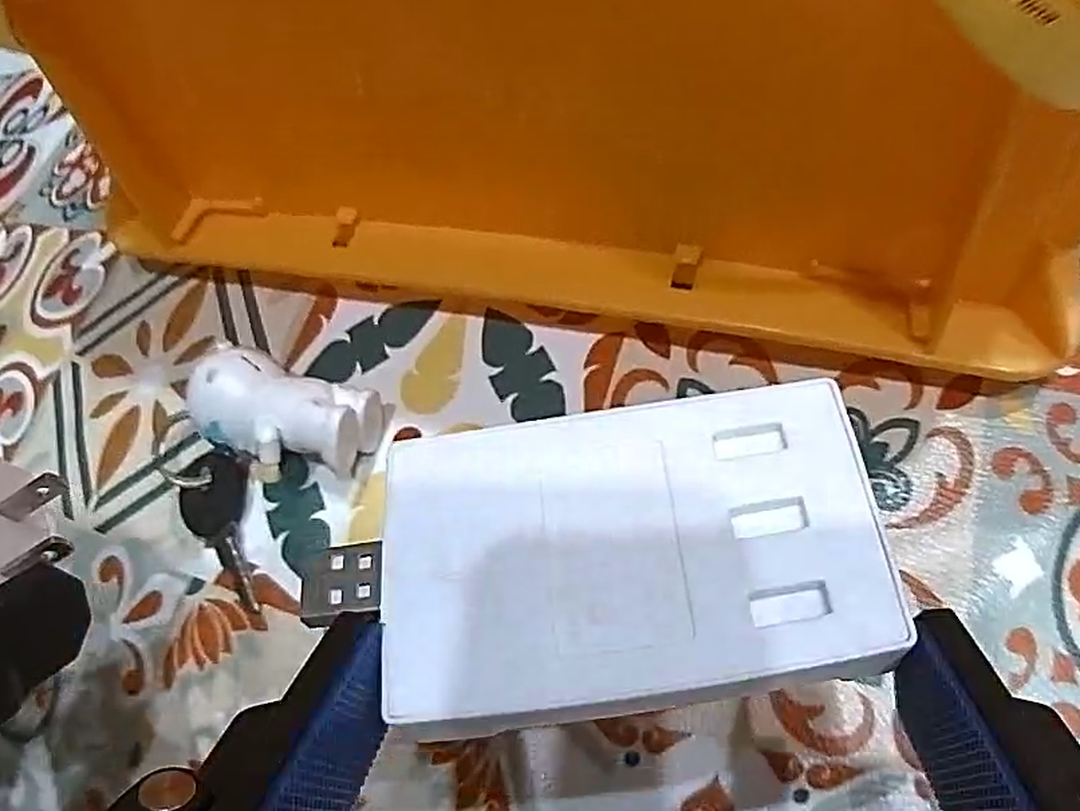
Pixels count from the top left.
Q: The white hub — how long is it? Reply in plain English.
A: I'd say 0.073 meters.
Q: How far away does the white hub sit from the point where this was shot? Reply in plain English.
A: Roughly 0.115 meters from the viewpoint.
